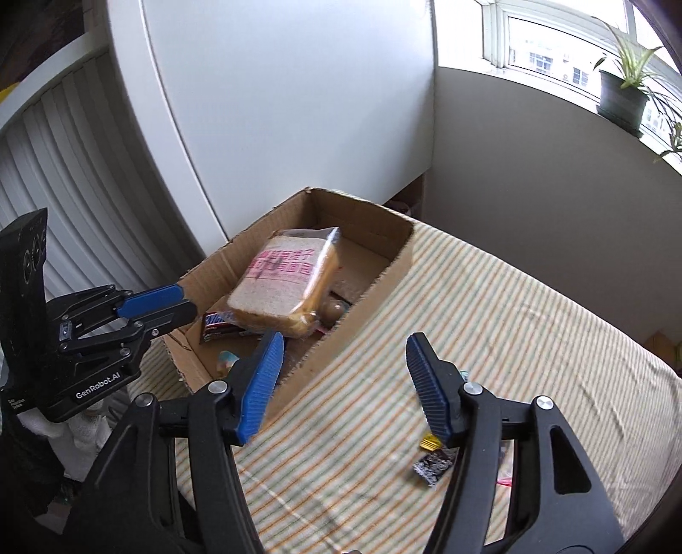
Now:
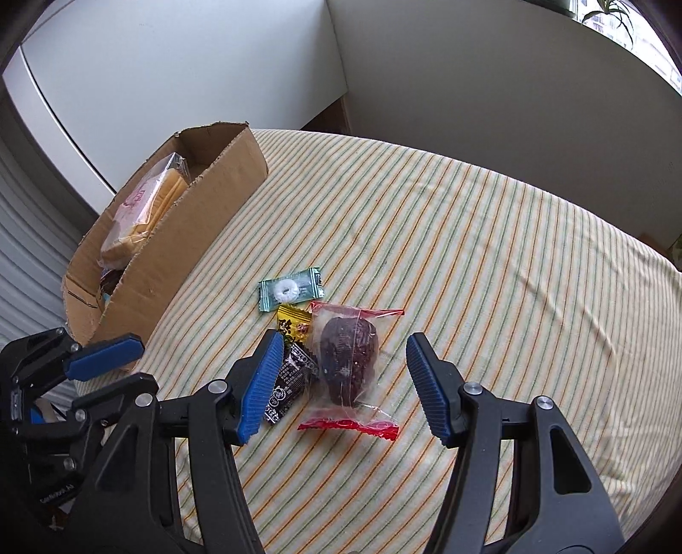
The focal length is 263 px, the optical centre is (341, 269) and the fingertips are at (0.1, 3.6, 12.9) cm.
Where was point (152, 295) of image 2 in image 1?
[309, 375]
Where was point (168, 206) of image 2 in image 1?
[326, 284]
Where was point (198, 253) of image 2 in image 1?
[350, 337]
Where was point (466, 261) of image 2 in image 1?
[554, 375]
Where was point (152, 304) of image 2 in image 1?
[304, 382]
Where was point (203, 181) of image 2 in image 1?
[384, 279]
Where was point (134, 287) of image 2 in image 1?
[303, 370]
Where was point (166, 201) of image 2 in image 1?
[325, 278]
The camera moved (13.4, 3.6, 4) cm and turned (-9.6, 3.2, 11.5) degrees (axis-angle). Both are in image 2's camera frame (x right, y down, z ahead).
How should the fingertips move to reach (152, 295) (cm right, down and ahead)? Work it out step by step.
In image 1: (309, 375)
Lens distortion: too large to triangulate
Estimated depth ~ 17.8 cm
Right of the camera ~ -16.0 cm
Down from the camera ~ 2.3 cm
Offset = (right, down, depth) - fingertips = (-16.0, 2.3, 17.8) - (0.1, 3.6, 12.9) = (-16.1, -1.3, 4.9) cm
Would closing now pinch that exact spot? no
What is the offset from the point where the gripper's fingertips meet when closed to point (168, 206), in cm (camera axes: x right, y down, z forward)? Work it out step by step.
In image 1: (326, 284)
Lens distortion: too large to triangulate
Estimated depth ~ 20.2 cm
Right of the camera ~ -16.3 cm
Down from the camera ~ -5.8 cm
Offset = (right, down, depth) - fingertips = (-16.3, -5.8, 20.2) - (0.1, 3.6, 12.9) = (-16.4, -9.4, 7.3) cm
Would closing now pinch that exact spot? no
